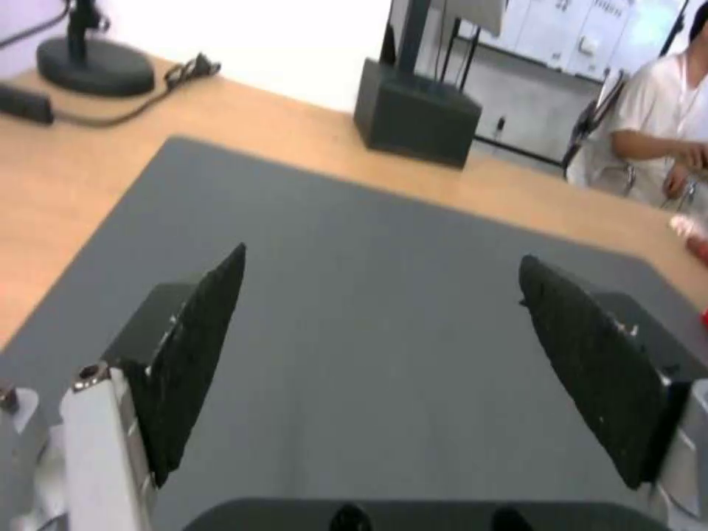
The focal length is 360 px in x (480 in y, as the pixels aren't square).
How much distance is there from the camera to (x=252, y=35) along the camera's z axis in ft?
2.331

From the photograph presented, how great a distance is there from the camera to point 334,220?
0.455m

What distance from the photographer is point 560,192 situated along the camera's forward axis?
0.796 m

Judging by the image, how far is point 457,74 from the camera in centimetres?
287.6

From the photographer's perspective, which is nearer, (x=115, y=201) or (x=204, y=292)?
(x=204, y=292)

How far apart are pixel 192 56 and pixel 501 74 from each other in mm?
2852

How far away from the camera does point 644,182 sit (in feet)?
5.884

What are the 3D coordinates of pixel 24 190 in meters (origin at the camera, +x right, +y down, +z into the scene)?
(-0.320, -0.055, 0.344)

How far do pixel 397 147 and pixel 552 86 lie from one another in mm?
3004

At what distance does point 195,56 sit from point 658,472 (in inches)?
32.69

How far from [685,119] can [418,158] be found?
80.78 inches

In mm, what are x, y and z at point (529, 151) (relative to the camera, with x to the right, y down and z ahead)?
(1609, -779, 3240)

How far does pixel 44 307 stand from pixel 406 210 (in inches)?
16.32

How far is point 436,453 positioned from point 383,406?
48mm

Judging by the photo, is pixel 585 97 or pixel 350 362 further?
pixel 585 97

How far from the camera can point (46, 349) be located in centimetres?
24.2

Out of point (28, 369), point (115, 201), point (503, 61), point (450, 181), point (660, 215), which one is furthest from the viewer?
point (503, 61)

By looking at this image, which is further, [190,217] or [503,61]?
[503,61]

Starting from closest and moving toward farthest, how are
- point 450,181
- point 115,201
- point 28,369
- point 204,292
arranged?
point 204,292 → point 28,369 → point 115,201 → point 450,181

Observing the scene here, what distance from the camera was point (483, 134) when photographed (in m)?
3.146

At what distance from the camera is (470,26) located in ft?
8.300

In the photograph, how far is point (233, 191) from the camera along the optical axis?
1.434ft

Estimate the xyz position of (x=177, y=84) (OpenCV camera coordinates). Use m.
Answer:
(-0.304, -0.235, 0.615)
